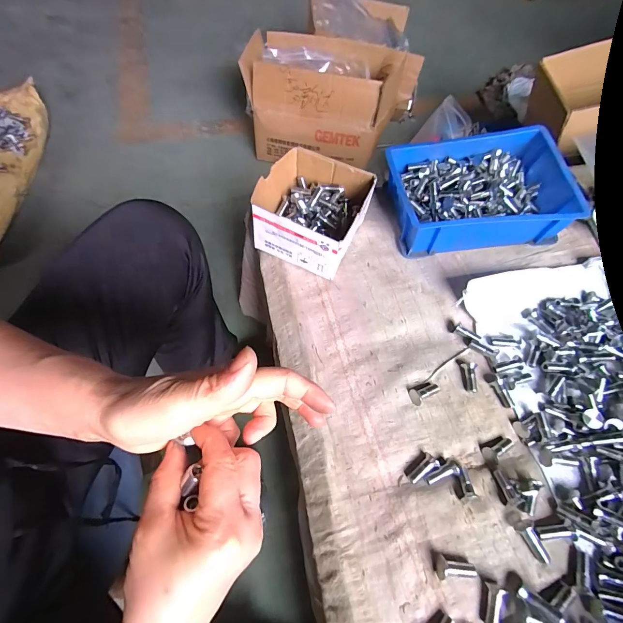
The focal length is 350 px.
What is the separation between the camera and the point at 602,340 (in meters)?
0.449

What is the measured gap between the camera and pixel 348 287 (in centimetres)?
49.7

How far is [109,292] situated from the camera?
0.358 meters

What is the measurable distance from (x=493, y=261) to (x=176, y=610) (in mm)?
552

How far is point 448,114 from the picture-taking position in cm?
89.9

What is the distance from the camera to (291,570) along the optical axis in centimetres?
57.3

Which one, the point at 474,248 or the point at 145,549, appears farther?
the point at 474,248

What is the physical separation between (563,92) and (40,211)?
139.1 cm

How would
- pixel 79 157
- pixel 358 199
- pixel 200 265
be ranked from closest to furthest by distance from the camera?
pixel 200 265
pixel 358 199
pixel 79 157

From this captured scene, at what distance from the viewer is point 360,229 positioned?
553 mm

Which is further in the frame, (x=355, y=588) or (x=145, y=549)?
(x=355, y=588)

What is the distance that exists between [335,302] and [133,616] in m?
0.370

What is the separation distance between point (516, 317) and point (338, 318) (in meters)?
0.258

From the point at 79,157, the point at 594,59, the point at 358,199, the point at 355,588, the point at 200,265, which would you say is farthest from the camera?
the point at 79,157

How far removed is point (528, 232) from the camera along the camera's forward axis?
51.0 centimetres

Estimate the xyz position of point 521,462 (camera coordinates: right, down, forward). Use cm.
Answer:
(23.9, 17.2, 39.2)

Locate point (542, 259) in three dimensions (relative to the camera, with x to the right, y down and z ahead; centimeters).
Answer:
(36.7, -8.2, 54.7)

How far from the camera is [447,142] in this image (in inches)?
21.42

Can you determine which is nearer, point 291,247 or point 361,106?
point 291,247

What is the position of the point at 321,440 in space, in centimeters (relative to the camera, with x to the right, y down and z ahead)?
(1.1, 14.2, 38.1)

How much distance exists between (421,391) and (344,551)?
0.187 meters

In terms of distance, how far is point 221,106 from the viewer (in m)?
1.366

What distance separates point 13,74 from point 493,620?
6.760 feet
